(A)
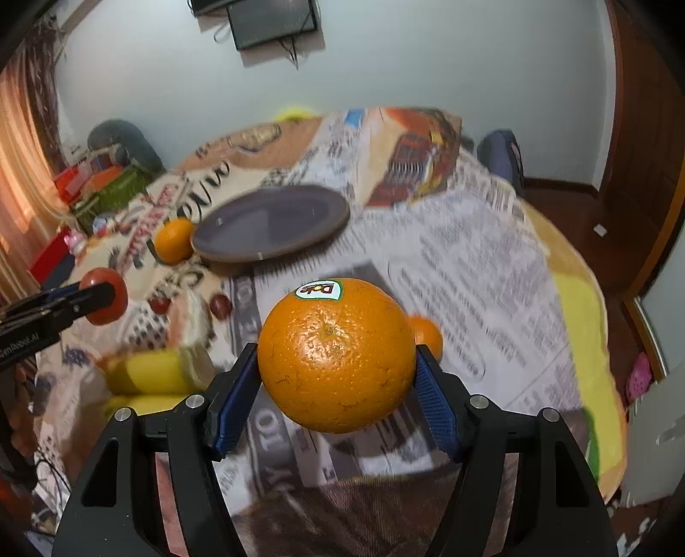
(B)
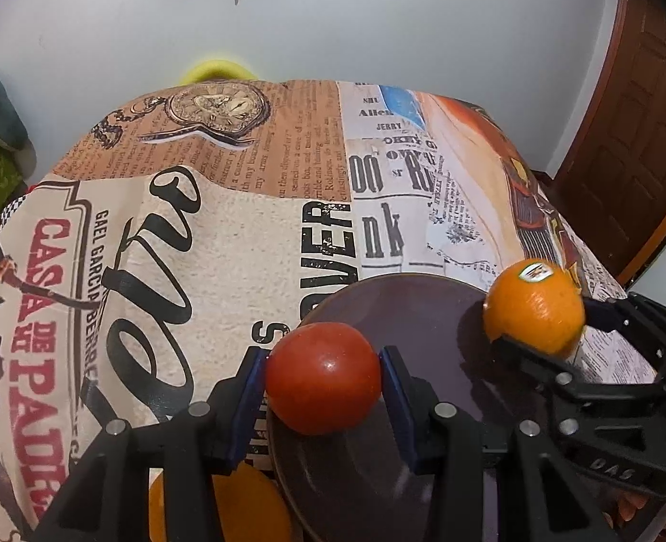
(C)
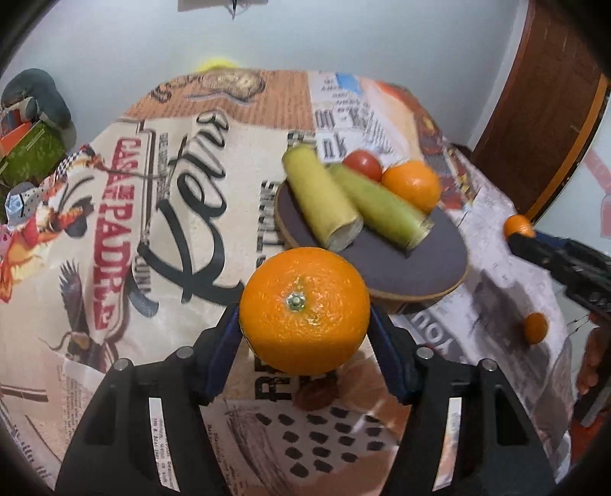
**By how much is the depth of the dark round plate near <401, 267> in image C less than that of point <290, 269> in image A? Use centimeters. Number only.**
6.6

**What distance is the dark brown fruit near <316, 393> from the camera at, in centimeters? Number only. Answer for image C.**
12.5

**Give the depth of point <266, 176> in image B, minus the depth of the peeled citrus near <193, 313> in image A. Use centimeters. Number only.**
5.0

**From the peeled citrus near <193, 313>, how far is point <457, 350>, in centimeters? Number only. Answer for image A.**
21.4

